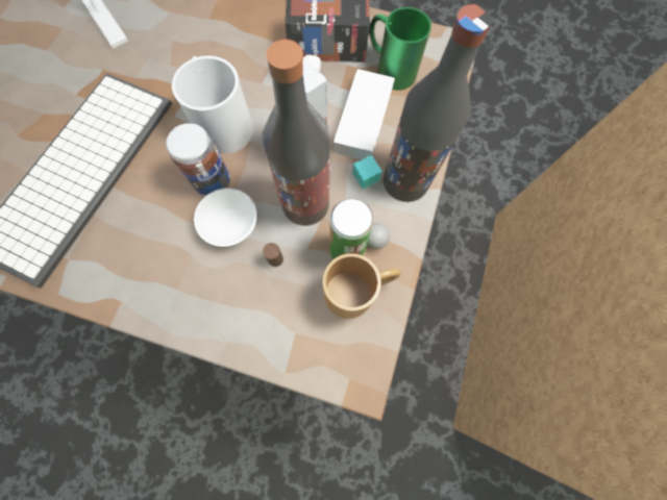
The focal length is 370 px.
Between the cube at column 367, row 172 and the can at column 349, row 227, the one closer to the camera is the can.
The picture puts the box at column 329, row 28 at a depth of 614 millimetres.
Straight-line distance, the keyboard at column 75, row 177 to the cube at column 367, row 172: 457 millimetres.
Looking through the camera, the keyboard at column 75, row 177 is about 588 millimetres away.
The camera is separated from the point at column 419, row 377 by 1157 millimetres.
The z-distance from the camera to the point at column 53, row 200 is 580 millimetres.
